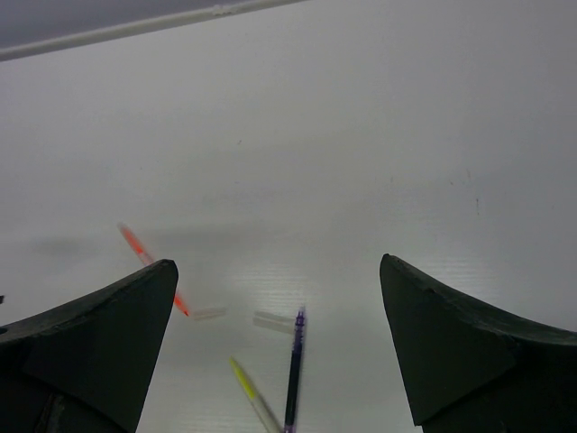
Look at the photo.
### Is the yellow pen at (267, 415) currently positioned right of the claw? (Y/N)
N.

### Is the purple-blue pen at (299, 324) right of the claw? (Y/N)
Y.

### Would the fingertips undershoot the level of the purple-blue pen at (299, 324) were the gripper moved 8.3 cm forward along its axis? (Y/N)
N.

